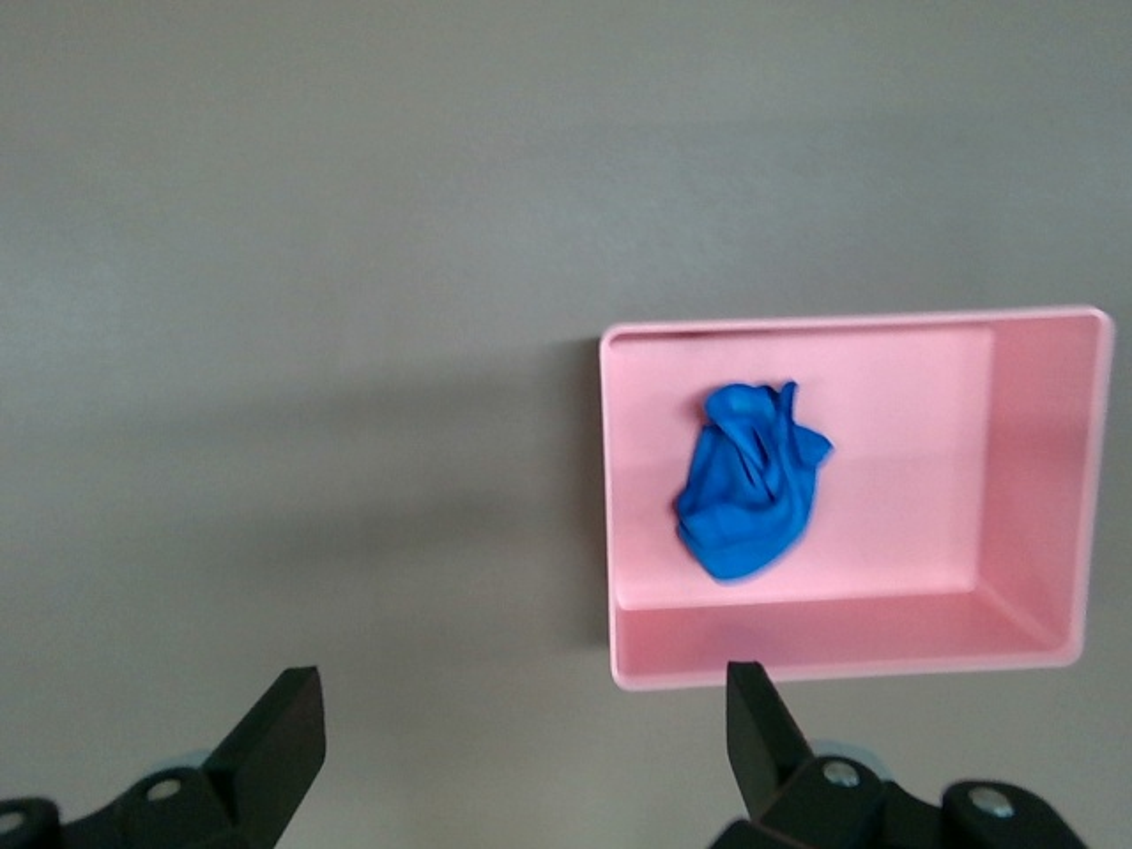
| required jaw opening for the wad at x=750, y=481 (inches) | 4 |
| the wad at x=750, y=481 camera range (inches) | 19 |
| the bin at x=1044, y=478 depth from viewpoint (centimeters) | 49 |
